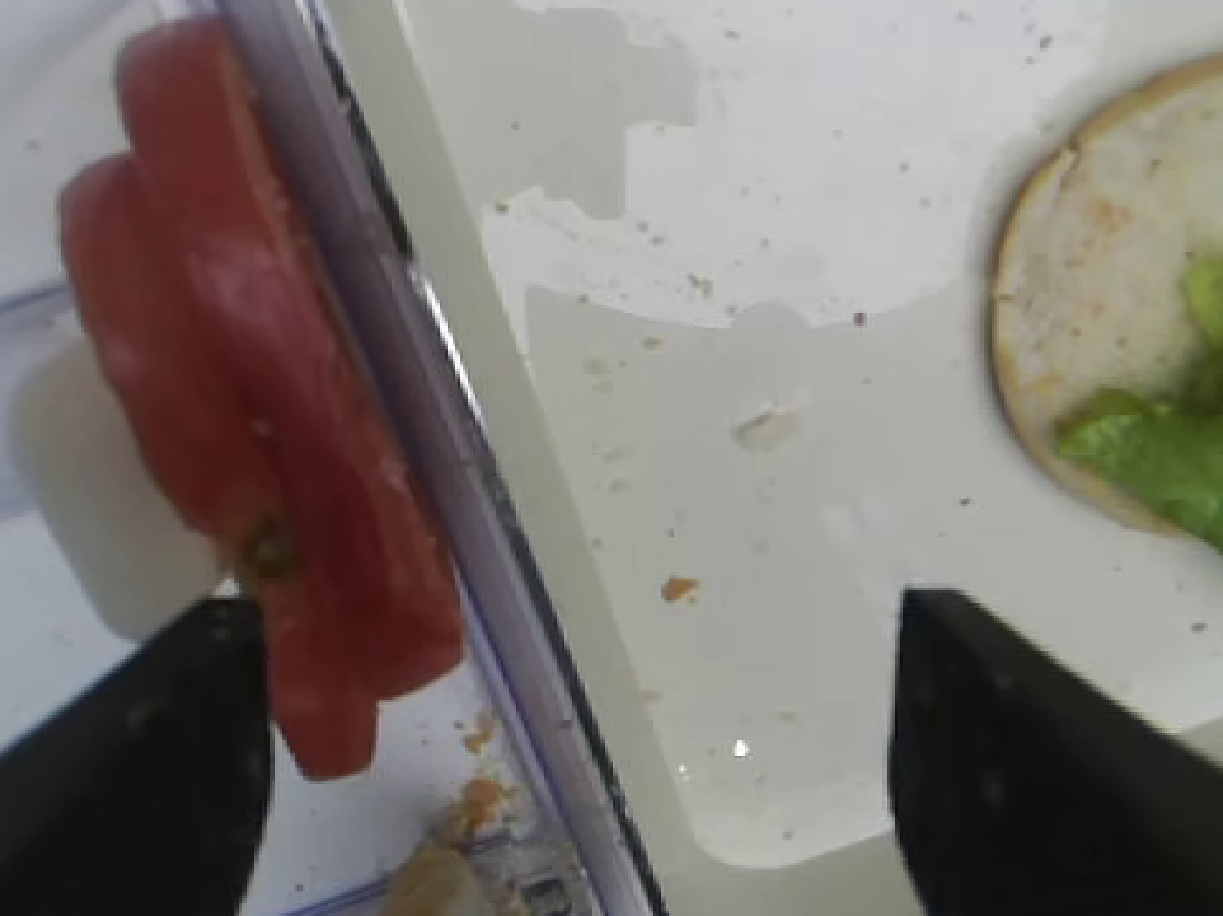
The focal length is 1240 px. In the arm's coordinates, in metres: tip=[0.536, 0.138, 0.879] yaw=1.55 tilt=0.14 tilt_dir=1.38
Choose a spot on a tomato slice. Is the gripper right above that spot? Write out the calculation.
Tomato slice: pixel (382, 571)
Spot straight below the gripper: (494, 344)
Gap right in the image ≈ -0.020 m
Gap up in the image ≈ -0.005 m
Image right, in the arm's axes = (cos(yaw), sin(yaw)) = (cos(1.55), sin(1.55)) = (0.021, 1.000)
Image up, in the arm's axes = (-sin(yaw), cos(yaw)) = (-1.000, 0.021)
Move = gap right · image right + gap up · image up = -0.020 · (0.021, 1.000) + (-0.005) · (-1.000, 0.021) = (0.005, -0.020) m
Goal = tip + move = (0.536, 0.138) + (0.005, -0.020) = (0.541, 0.118) m
Length of the move = √(0.005² + (-0.020)²) = 0.021 m
Lined up (within 0.02 m)? 0.021 ≥ 0.02, so no
